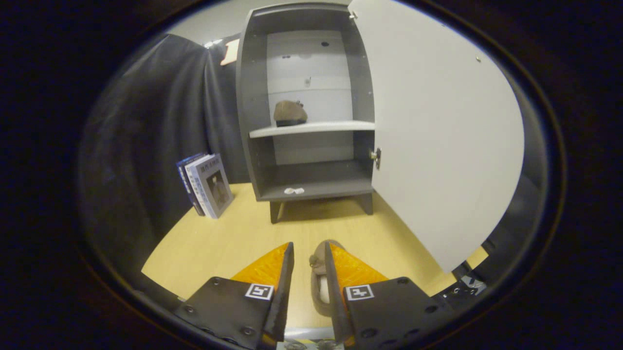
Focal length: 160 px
What's the depth to the spot at pixel [422, 254] (meters)? Number only.
Answer: 0.314
For the spot at pixel [253, 94] and the spot at pixel [210, 140], whose distance to the camera is larger?
Answer: spot at pixel [210, 140]
Is it the spot at pixel [384, 282] or the spot at pixel [301, 149] that's closer to the camera?
Answer: spot at pixel [384, 282]
Based on this photo, what's the distance between the spot at pixel [210, 140] and the spot at pixel [422, 254] (meters)? Number only.
Answer: 1.152
What's the depth of the spot at pixel [223, 197] in this frame (meters)? Number only.
Answer: 0.569
Work out how far the spot at pixel [231, 166] is from the camera's viewpoint. (Unit: meters) Number only.
Answer: 0.863
